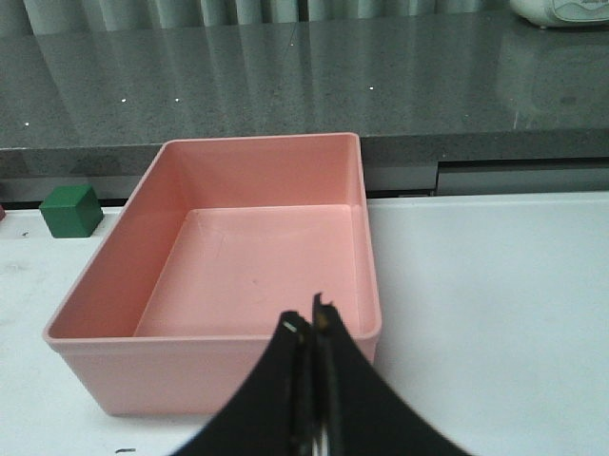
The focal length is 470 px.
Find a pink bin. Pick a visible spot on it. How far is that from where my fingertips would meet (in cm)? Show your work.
Where the fingertips would meet: pixel (313, 345), depth ~ 11.7 cm
Pink bin: pixel (214, 380), depth ~ 35.2 cm
Ahead = object depth - fingertip depth = 35.2 - 11.7 = 23.5 cm
Right of the fingertips ~ -6.8 cm
Down from the fingertips ~ 9.0 cm
Straight-line distance = sqrt(ahead**2 + right**2 + down**2) = sqrt(23.5**2 + (-6.8)**2 + 9.0**2) = 26.1 cm
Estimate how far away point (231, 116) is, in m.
0.66
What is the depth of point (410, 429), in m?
0.07
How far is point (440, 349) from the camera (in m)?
0.43
